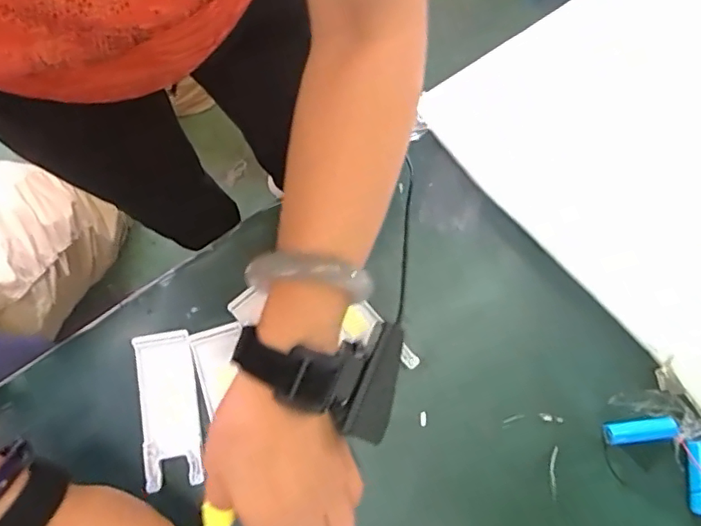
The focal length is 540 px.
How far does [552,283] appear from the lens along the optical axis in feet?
1.37

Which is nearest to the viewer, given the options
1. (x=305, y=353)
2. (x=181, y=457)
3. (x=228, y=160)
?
(x=305, y=353)

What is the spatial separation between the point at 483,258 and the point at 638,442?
0.578 ft

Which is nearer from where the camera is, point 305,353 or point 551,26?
point 305,353

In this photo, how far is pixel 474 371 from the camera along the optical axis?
413mm

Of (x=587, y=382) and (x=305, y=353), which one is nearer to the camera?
(x=305, y=353)

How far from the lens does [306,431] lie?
1.011 ft

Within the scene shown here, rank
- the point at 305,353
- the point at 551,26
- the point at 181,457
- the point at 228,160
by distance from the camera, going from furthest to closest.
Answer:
the point at 551,26 > the point at 228,160 > the point at 181,457 > the point at 305,353

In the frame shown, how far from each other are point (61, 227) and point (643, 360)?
861 millimetres

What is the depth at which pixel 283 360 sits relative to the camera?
29.0cm

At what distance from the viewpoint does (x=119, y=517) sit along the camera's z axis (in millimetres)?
315

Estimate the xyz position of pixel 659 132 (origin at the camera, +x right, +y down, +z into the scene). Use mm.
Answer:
(733, -310, 1291)

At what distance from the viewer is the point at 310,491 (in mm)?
310

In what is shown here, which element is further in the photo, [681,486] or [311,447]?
[681,486]

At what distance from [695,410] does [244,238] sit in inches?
15.26

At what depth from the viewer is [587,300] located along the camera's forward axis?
41.4cm

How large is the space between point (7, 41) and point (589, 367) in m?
0.42

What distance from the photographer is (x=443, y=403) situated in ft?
1.34

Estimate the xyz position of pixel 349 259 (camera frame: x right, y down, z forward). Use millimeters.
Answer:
(-1, -2, 302)

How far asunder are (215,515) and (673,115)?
4.146 feet

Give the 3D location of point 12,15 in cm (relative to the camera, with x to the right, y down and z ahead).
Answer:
(-15.3, -11.2, 24.6)

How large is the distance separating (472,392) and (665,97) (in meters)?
1.12

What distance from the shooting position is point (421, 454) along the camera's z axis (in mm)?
401
